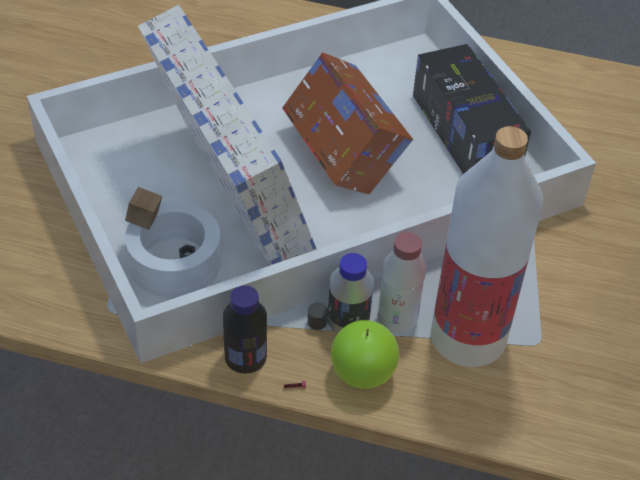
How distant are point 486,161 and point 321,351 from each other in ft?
1.04

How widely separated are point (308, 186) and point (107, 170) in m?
0.26

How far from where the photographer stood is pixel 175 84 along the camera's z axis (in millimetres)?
1315

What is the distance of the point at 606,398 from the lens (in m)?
1.28

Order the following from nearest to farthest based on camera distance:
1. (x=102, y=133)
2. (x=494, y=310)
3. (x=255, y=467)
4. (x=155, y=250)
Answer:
(x=494, y=310) < (x=155, y=250) < (x=102, y=133) < (x=255, y=467)

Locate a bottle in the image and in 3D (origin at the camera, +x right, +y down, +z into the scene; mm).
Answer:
[486,253], at (167, 14, 1156)

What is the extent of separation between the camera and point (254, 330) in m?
1.23

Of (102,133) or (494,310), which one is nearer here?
(494,310)

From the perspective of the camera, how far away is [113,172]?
148.0cm

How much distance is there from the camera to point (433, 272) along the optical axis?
1389mm

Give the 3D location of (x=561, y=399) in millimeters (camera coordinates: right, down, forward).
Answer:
(267, 176, 1273)

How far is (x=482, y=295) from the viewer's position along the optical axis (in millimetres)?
1204

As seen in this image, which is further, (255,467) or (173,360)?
(255,467)

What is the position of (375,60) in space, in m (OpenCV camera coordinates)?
(0.080, -0.258, 1.651)

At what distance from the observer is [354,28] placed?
5.331 feet

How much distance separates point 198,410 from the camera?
6.723 feet

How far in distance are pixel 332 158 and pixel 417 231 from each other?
160 millimetres

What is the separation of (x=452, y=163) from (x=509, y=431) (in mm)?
412
